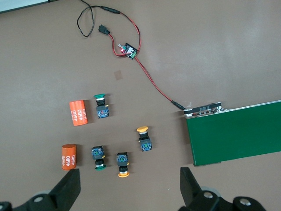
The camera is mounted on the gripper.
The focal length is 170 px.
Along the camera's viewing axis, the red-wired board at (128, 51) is 55.8 cm out.
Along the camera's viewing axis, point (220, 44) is 55.0 cm out.
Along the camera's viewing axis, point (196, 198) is 10.4 cm out.
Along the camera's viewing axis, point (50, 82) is 59.4 cm out.
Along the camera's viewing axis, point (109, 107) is 59.2 cm out.
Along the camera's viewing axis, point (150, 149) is 56.8 cm out.
